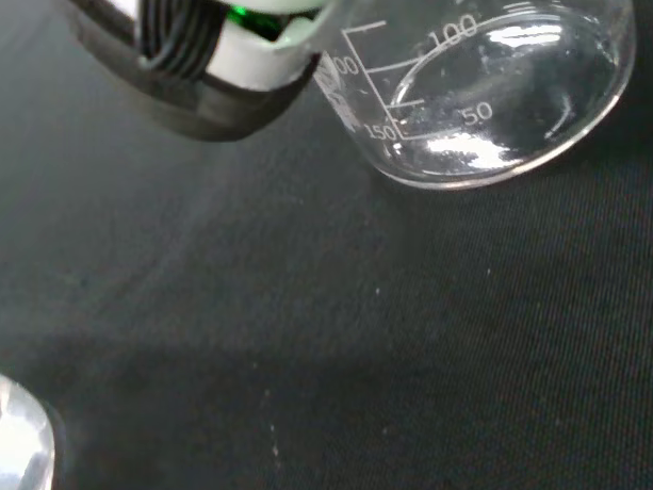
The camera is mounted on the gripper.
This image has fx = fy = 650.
From where the picture was taken, the surface at (486, 356) is about 11.6 centimetres away.
The 3D distance between the surface at (13, 450) and the surface at (216, 457) comes to 4.8 centimetres.
In this image, the depth of the surface at (184, 366) is roughly 15.1 centimetres.
The distance separating the surface at (486, 356) and the surface at (527, 197) is roughly 3.6 centimetres.
Relative to the camera, the surface at (593, 201) sits at a depth of 12.4 centimetres.
The surface at (527, 197) lies at roughly 13.2 centimetres from the camera.
